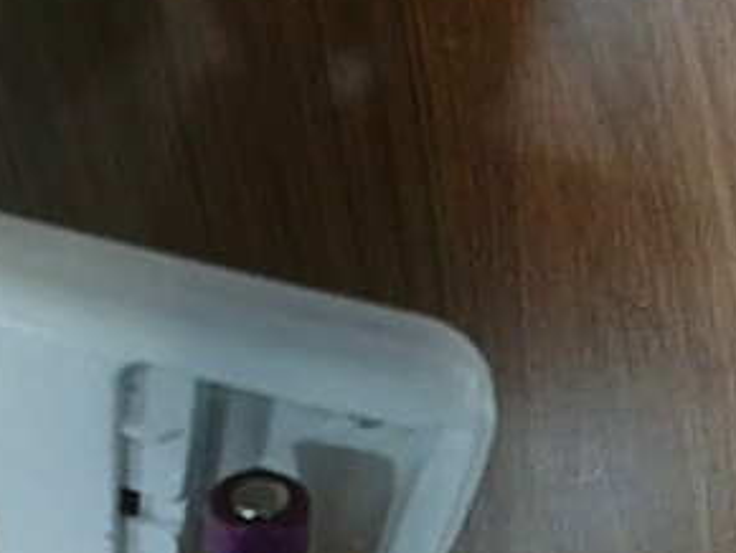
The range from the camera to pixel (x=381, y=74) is 7.5 in.
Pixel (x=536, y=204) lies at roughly 7.4 in from the camera.
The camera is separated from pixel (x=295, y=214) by 8.3 in.
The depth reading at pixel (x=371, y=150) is 7.8 in.
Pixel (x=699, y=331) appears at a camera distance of 7.2 in.
